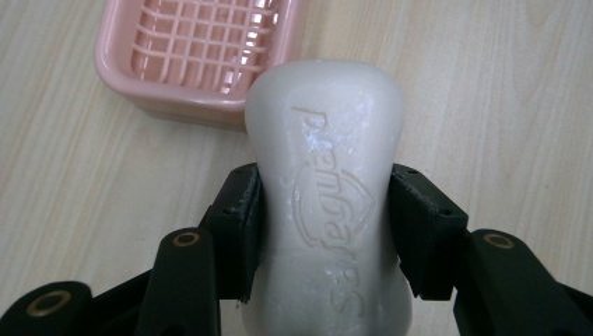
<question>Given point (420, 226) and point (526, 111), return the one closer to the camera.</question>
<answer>Point (420, 226).</answer>
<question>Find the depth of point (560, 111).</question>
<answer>15.7cm.</answer>
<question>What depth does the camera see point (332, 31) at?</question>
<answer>16.3cm.</answer>
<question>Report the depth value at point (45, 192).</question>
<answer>15.7cm.</answer>
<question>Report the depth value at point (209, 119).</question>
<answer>14.6cm.</answer>
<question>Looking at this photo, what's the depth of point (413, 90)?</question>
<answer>15.9cm.</answer>
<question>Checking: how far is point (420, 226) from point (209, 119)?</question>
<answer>10.9cm.</answer>
